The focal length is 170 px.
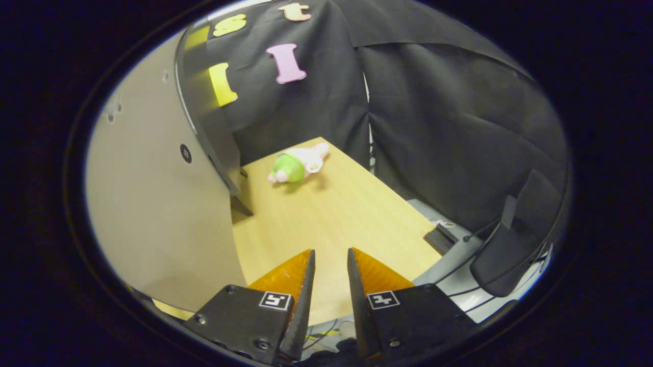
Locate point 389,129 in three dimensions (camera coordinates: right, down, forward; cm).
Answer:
(36.5, -38.7, 85.9)

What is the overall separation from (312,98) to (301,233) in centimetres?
74.9

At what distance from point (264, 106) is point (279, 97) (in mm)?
92

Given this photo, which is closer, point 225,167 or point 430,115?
point 225,167

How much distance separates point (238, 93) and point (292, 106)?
0.294m

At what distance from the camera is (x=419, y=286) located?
0.065 metres

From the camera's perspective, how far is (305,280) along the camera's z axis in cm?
9.1

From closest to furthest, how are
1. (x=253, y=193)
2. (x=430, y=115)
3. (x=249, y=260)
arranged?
1. (x=249, y=260)
2. (x=253, y=193)
3. (x=430, y=115)

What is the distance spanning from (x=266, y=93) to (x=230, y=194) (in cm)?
61.4

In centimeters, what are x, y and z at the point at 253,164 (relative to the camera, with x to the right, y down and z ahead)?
(-31.8, -11.3, 64.7)

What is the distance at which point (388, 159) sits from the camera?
1.010 meters

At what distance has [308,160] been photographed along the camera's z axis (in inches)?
17.45

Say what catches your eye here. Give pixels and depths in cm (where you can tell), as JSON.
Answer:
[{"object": "door", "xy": [158, 204]}, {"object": "dark chair", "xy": [515, 244]}, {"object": "table", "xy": [336, 213], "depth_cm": 38.4}]

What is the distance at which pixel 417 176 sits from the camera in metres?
0.912

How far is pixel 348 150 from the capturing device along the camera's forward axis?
1005 mm

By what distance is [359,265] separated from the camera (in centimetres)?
11.0

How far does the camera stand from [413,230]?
0.306m

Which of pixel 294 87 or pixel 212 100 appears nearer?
pixel 212 100
